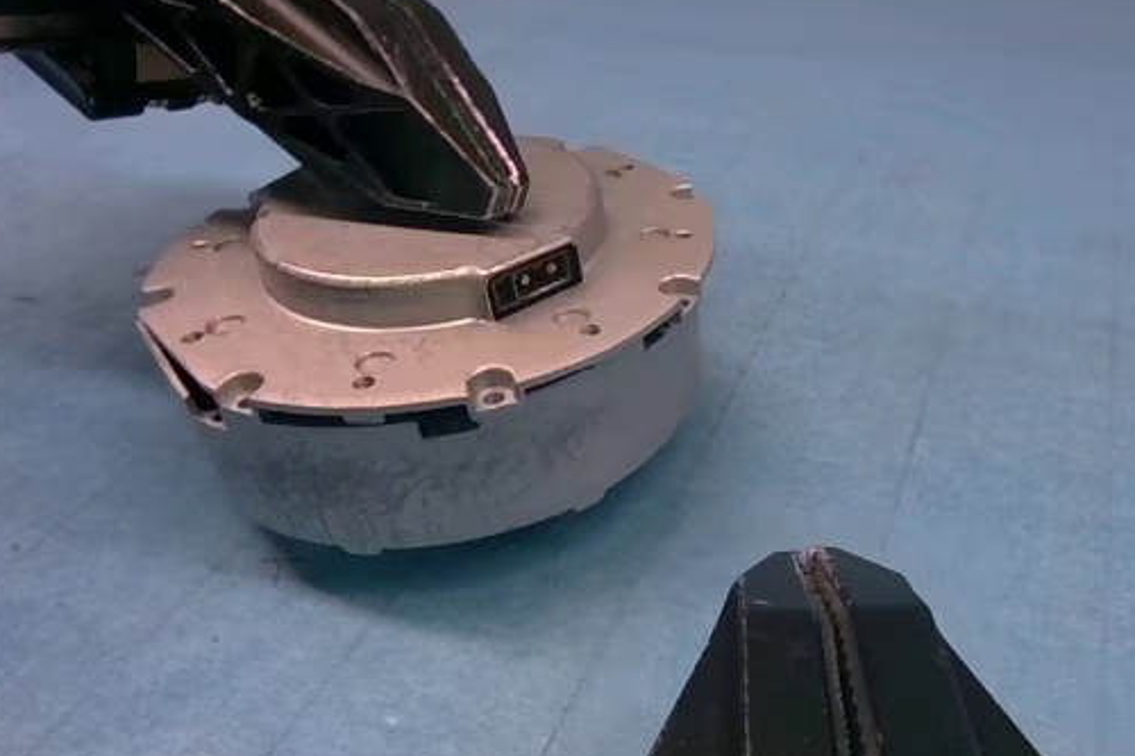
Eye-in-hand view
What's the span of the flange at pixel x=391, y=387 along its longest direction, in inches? It's 3.2 inches long.
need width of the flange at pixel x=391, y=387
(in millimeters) It's about 50 millimeters across.
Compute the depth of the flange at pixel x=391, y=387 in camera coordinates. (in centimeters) The depth is 12.7 centimeters.
